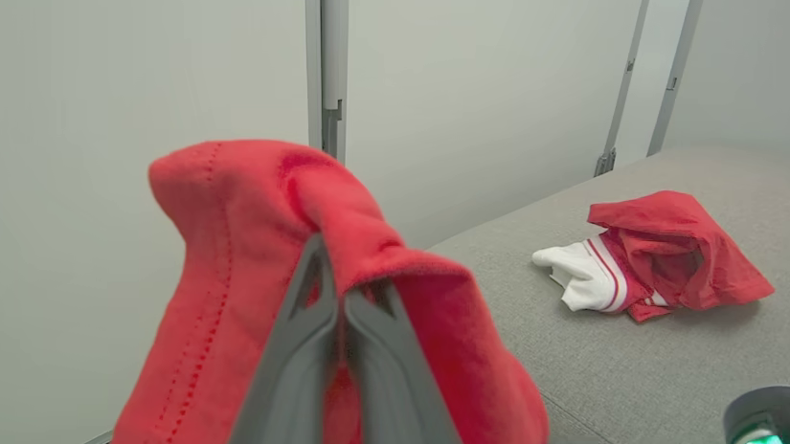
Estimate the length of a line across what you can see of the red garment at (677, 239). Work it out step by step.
Physical size ≈ 12.2 cm
Edge pixels: (668, 190), (691, 308)
Apparent size = sqrt((691 - 668)^2 + (308 - 190)^2) = 120 px
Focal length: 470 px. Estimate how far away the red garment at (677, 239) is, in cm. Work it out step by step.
Depth = focal length * physical size / apparent size = 470 * 12.2 / 120 = 47.8 cm
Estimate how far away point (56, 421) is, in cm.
62.2
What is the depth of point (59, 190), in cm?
53.3
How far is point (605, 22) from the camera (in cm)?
114.4
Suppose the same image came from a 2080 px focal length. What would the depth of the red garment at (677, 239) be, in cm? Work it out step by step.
Depth = focal length * physical size / apparent size = 2080 * 12.2 / 120 = 211.5 cm
